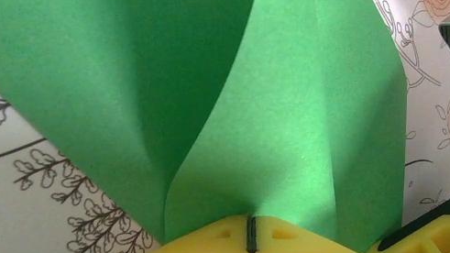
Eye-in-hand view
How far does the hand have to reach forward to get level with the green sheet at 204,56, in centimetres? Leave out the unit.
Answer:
0.5
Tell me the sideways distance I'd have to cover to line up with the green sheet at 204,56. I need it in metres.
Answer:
0.010 left
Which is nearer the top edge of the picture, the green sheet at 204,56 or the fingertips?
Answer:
the green sheet at 204,56
